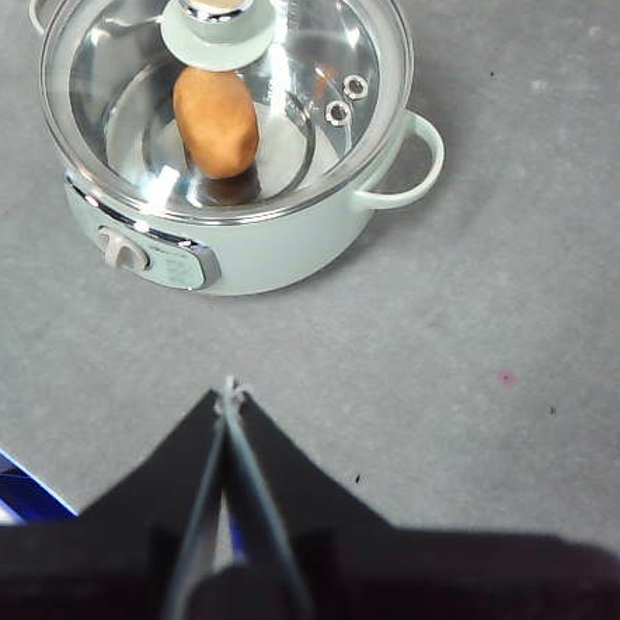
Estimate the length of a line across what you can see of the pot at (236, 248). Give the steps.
Physical size: about 23.3 cm
Opposite edges: (60, 157), (413, 58)
Apparent size = sqrt((413 - 60)^2 + (157 - 58)^2) = 367 px
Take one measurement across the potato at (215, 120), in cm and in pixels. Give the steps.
Physical size: about 5.5 cm
Opposite edges: (179, 129), (255, 112)
Apparent size = sqrt((255 - 179)^2 + (129 - 112)^2) = 78 px
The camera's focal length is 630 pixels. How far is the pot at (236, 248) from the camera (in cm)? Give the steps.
Distance = focal length * physical size / apparent size = 630 * 23.3 / 367 = 40.0 cm
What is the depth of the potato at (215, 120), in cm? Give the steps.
Distance = focal length * physical size / apparent size = 630 * 5.5 / 78 = 44.4 cm
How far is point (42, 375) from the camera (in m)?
0.479
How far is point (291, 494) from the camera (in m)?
0.088
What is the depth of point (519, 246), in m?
0.502
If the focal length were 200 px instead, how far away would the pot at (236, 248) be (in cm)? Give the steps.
Distance = focal length * physical size / apparent size = 200 * 23.3 / 367 = 12.7 cm
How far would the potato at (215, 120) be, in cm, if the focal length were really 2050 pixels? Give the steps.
Distance = focal length * physical size / apparent size = 2050 * 5.5 / 78 = 144.6 cm
